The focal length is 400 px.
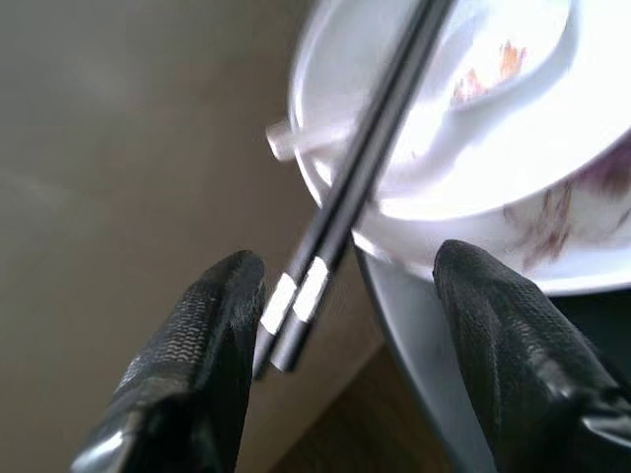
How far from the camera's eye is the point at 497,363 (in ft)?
0.23

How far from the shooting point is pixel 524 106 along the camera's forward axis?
0.445 ft

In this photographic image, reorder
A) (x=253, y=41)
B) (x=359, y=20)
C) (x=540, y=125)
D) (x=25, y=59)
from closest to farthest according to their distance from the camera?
1. (x=540, y=125)
2. (x=359, y=20)
3. (x=25, y=59)
4. (x=253, y=41)

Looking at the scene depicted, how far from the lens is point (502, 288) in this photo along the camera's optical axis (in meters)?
0.07

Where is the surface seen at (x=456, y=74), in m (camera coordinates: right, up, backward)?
(0.054, 0.059, -0.151)

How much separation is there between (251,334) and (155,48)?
0.24 metres

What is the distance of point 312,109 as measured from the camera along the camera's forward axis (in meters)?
0.19

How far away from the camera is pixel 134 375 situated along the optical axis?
0.06 meters

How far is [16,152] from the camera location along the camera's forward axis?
25.3 cm

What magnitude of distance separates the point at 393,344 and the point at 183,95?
22.6 centimetres

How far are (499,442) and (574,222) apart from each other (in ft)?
0.26

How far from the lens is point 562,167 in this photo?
118 mm

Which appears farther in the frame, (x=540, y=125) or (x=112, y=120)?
(x=112, y=120)

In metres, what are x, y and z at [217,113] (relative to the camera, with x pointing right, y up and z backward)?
(-0.076, 0.090, -0.309)

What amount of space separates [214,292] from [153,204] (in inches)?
11.06

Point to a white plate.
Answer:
[434, 238]

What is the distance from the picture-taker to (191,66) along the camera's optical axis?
278 millimetres

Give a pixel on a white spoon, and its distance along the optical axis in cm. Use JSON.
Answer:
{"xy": [492, 69], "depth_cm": 14.5}

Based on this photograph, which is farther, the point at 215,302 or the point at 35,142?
the point at 35,142
